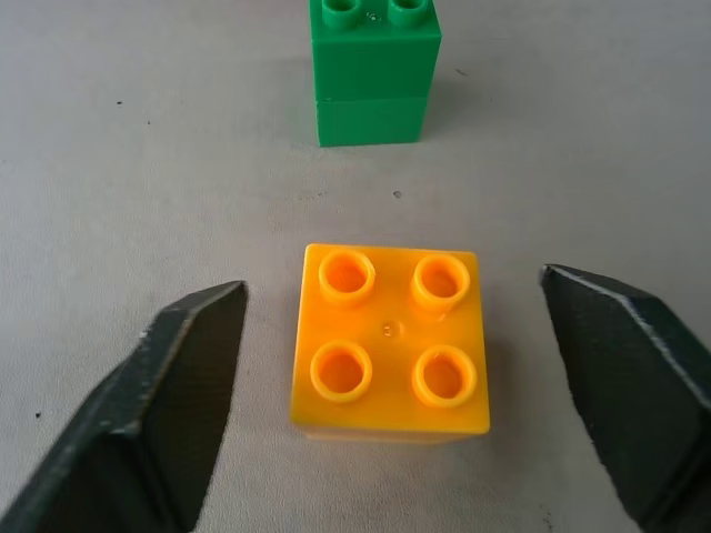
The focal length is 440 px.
Depth to the spot at pixel (701, 283), please. I need it in millimeters. Leave out the unit.
115
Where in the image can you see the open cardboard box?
not visible
The yellow brick located at (390, 343) and the spot at pixel (597, 322): distance? I need it in millimeters. Leave out the unit.
38
